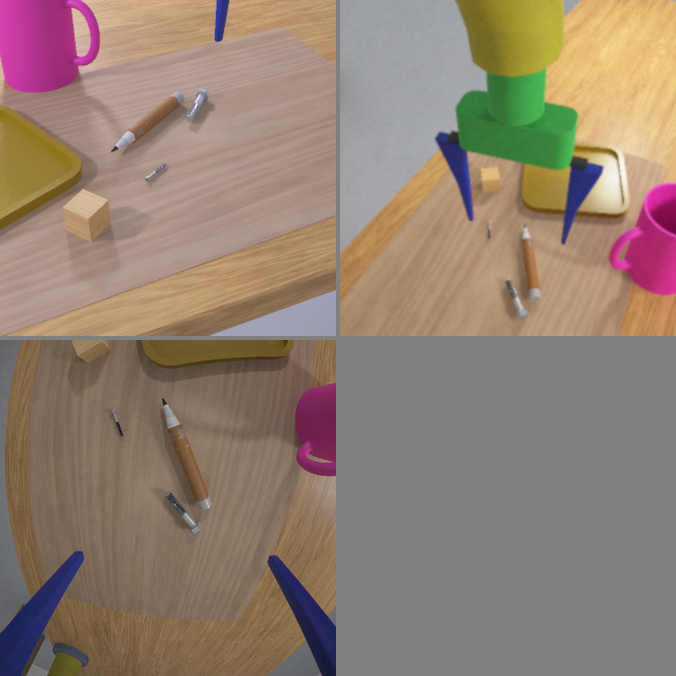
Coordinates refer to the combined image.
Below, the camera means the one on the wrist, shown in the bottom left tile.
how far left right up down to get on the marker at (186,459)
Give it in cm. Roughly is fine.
1 centimeter to the right and 3 centimeters up
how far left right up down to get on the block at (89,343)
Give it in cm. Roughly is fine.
8 centimeters to the left and 14 centimeters up
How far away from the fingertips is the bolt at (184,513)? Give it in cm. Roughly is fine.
~10 centimeters
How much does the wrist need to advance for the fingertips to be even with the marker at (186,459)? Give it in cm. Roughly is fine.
~10 centimeters
